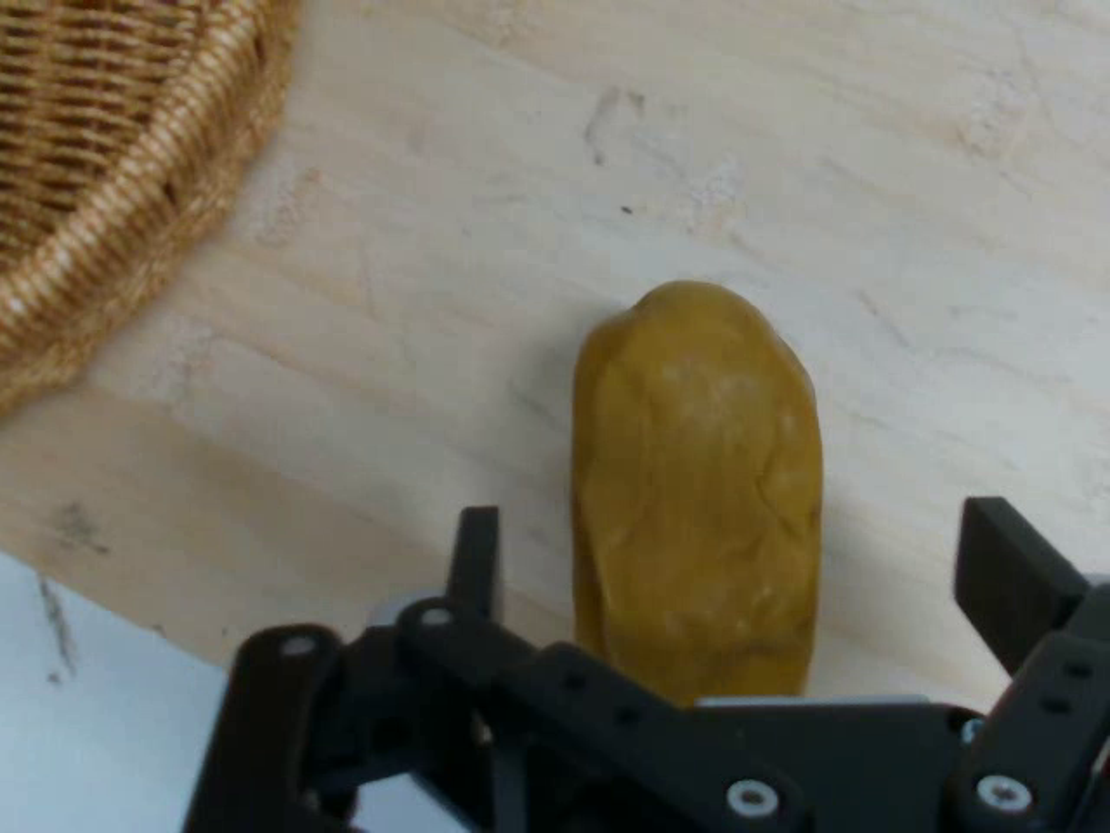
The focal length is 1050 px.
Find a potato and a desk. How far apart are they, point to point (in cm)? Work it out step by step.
Potato: at (699, 485), depth: about 18.7 cm
Desk: at (85, 729), depth: about 24.9 cm
Difference in the image plane: about 14.9 cm
Depth difference = 24.9 - 18.7 = 6.2 cm
Total distance = sqrt(difference in the image plane^2 + depth difference^2) = sqrt(14.9^2 + 6.2^2) = 16.1 cm
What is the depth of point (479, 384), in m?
0.246
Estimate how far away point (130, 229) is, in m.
0.187
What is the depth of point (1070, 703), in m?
0.108
